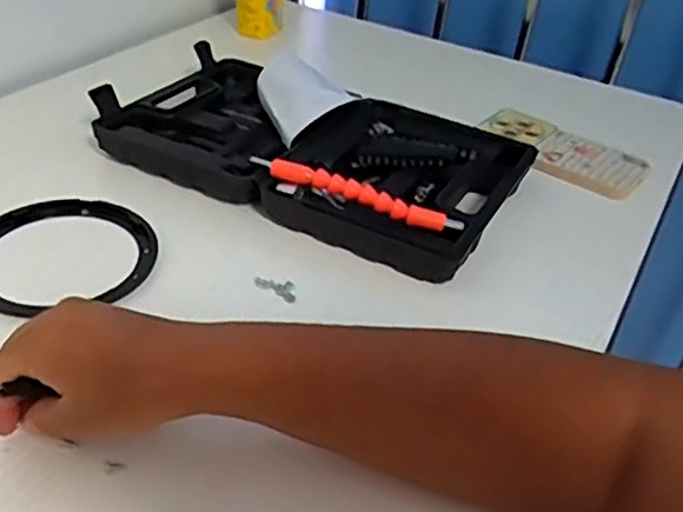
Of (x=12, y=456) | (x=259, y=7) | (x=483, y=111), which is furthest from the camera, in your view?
(x=483, y=111)

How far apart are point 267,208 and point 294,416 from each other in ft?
0.821

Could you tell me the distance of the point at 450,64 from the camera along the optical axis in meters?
1.006

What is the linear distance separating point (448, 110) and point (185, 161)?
634 millimetres

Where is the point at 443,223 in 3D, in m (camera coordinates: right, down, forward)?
(0.076, -0.025, 0.536)

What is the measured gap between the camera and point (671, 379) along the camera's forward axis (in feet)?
1.150

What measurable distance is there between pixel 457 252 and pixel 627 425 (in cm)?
22.9

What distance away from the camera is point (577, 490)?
1.097 feet

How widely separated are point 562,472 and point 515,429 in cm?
2.9

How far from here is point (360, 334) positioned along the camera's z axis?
1.196 ft

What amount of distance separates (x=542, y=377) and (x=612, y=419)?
3.5 cm

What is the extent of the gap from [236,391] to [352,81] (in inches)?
36.72

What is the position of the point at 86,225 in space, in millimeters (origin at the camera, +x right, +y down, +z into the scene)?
(-199, -24, 545)

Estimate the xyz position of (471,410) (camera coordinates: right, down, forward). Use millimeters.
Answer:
(60, 71, 330)

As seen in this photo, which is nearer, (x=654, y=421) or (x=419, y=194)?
(x=654, y=421)

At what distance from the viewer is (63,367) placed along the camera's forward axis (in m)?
0.326

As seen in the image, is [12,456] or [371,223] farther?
[371,223]

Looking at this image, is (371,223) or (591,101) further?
(591,101)

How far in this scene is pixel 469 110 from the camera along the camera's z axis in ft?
3.585

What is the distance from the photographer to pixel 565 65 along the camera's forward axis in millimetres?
1481

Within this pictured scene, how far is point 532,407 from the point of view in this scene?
0.331 metres

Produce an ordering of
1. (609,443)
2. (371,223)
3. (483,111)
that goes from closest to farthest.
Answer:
(609,443)
(371,223)
(483,111)

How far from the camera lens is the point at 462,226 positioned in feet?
1.749
